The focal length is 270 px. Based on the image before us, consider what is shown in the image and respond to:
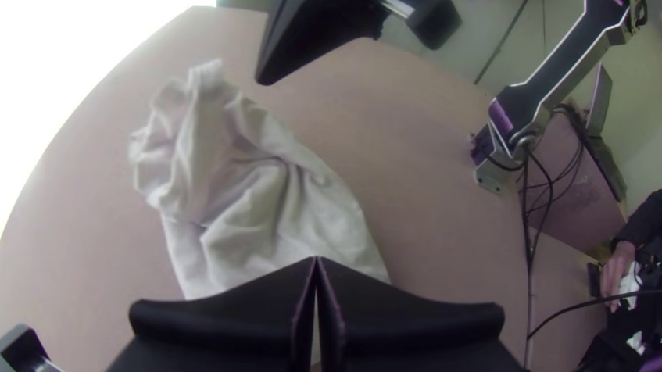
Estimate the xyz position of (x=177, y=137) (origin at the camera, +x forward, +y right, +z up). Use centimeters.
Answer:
(19.7, -12.8, 4.1)

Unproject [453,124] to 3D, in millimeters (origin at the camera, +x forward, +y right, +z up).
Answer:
(432, 216, 108)

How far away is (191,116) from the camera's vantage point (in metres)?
0.186

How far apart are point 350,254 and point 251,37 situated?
43.7 centimetres

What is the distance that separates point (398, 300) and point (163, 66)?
484mm

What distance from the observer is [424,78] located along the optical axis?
49.2cm

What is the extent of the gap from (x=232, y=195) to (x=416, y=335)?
0.700 feet

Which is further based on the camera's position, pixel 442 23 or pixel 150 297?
pixel 150 297

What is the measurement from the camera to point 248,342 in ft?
0.119

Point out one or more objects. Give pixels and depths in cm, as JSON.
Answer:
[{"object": "shirt", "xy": [264, 204], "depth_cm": 21.9}]

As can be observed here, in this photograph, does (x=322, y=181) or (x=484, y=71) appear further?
(x=484, y=71)

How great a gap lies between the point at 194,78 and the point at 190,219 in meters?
0.123

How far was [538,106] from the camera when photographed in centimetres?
27.2

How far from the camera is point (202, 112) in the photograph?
0.191 meters

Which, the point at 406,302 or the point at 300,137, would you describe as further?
the point at 300,137

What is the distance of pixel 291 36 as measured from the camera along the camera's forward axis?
0.134 metres

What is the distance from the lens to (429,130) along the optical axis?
40.5cm

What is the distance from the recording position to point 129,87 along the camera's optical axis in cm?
32.3
